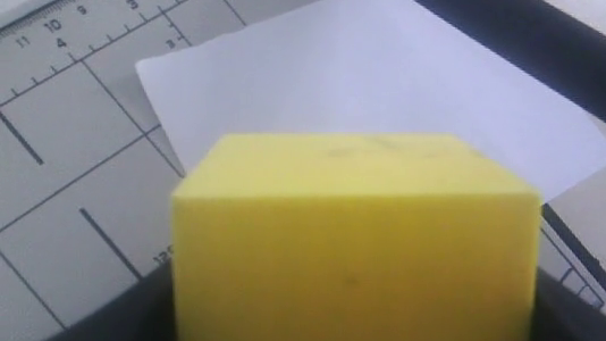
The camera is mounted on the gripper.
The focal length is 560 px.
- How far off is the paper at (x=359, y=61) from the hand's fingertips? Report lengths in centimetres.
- About 11.1 centimetres.
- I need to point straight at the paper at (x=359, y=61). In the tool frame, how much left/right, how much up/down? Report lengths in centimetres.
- Left: 0.2 centimetres; up: 3.7 centimetres.
